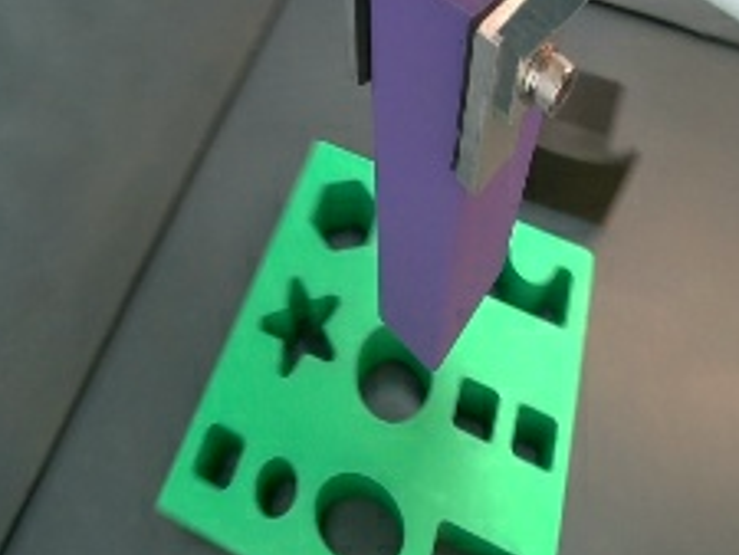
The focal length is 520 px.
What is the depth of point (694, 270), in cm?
44.2
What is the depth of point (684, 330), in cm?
41.8
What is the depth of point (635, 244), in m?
0.452
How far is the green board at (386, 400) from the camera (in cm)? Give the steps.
Real size ≈ 22.9 cm
Opposite edges: (232, 337), (566, 475)
Size in the image = √((566 − 232)² + (475 − 337)²) = 361 px
Depth = focal length × real size / size in the image = 520 × 22.9 / 361 = 33.0 cm
